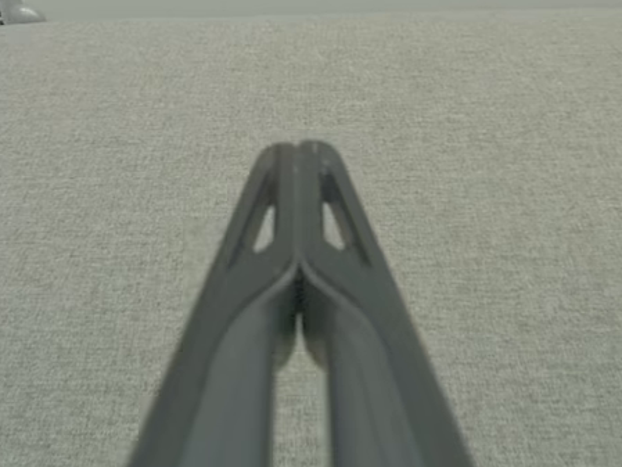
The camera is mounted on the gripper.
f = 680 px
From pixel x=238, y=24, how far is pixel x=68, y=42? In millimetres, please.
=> Straight line: 116 mm.
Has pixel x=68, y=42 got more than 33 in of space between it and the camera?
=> no
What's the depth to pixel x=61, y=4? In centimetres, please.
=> 70.2 cm.
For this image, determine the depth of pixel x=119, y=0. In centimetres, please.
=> Looks like 69.6 cm.
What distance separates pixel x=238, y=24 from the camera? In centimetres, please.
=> Around 44.1 cm.
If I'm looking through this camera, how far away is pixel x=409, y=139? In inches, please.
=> Close to 13.1 in.
